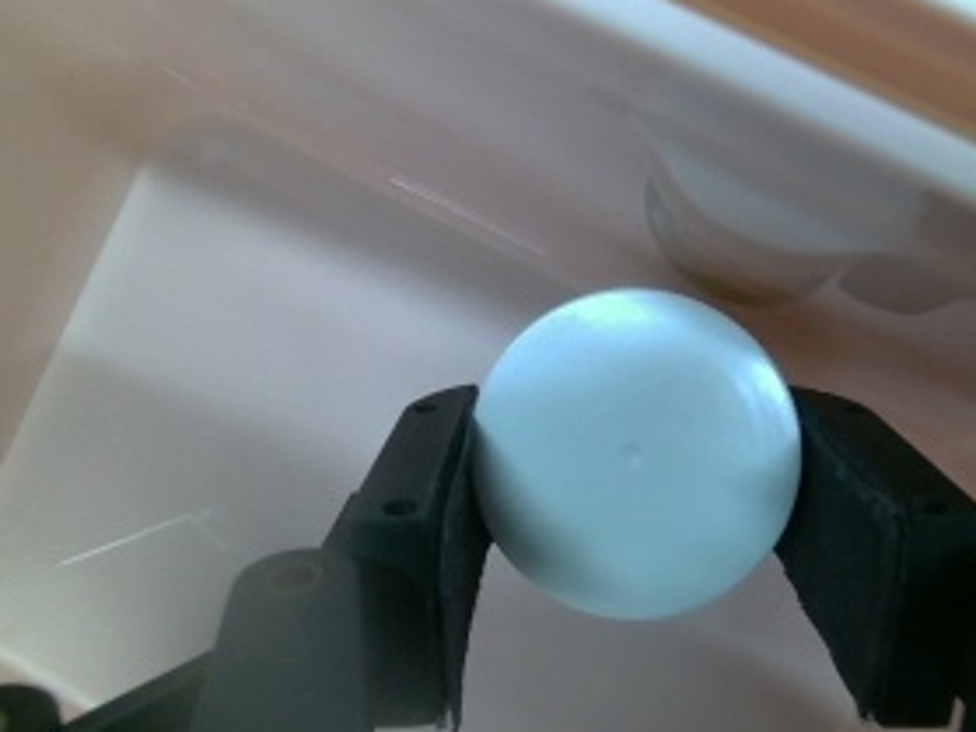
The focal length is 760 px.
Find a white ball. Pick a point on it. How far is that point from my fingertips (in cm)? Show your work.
Where the fingertips would meet: pixel (622, 446), depth ~ 11.2 cm
White ball: pixel (638, 429), depth ~ 8.2 cm
Ahead = object depth - fingertip depth = 8.2 - 11.2 = -3.0 cm
Right of the fingertips ~ -0.1 cm
Down from the fingertips ~ -0.4 cm
Total distance = sqrt(ahead**2 + right**2 + down**2) = sqrt((-3.0)**2 + (-0.1)**2 + (-0.4)**2) = 3.0 cm
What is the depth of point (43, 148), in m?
0.158
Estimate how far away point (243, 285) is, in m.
0.176
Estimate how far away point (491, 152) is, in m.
0.163
